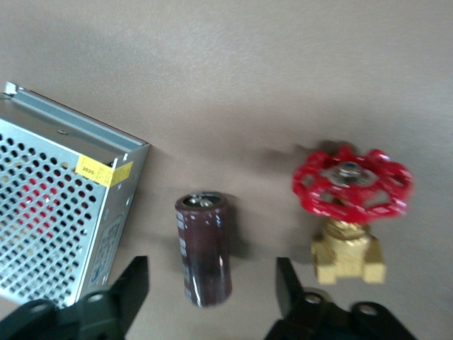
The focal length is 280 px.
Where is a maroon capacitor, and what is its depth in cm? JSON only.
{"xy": [204, 248], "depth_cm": 15.2}
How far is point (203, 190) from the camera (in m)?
0.17
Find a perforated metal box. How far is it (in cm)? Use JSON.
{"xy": [57, 220], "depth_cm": 14.5}
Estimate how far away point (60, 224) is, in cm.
14.5
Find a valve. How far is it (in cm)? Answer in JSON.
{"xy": [352, 205], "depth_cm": 11.1}
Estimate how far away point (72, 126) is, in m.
0.16
